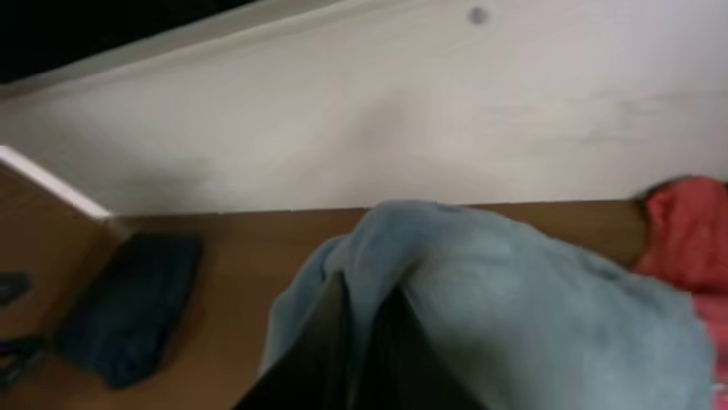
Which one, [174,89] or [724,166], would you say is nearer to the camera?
[724,166]

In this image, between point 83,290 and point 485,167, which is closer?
point 485,167

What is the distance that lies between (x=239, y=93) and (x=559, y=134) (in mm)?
447

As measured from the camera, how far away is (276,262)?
728 millimetres

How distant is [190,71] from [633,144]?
23.81 inches

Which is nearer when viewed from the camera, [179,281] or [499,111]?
[499,111]

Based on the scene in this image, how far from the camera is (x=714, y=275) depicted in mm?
421

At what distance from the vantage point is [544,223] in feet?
1.89

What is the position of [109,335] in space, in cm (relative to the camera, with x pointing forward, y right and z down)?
(67.5, -46.3, 24.3)

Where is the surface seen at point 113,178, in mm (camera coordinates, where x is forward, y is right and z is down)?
(846, -572, -59)

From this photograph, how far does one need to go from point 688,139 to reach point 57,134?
105.8cm

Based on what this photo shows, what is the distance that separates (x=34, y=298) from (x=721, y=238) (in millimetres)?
1285

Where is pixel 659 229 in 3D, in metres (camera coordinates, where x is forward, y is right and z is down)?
(0.488, 0.399, 0.034)

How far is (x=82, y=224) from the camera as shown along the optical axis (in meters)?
0.96

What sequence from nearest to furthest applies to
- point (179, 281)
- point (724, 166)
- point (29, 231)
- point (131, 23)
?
point (724, 166) → point (131, 23) → point (179, 281) → point (29, 231)

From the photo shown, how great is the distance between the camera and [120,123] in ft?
2.18

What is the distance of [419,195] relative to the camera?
65.2cm

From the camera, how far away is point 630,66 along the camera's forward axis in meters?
0.39

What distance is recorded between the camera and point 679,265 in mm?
443

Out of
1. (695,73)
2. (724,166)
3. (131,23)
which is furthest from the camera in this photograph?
(131,23)

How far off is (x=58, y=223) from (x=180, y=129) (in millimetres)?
546

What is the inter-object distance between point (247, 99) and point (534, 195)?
469 mm

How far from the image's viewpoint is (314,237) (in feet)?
2.40
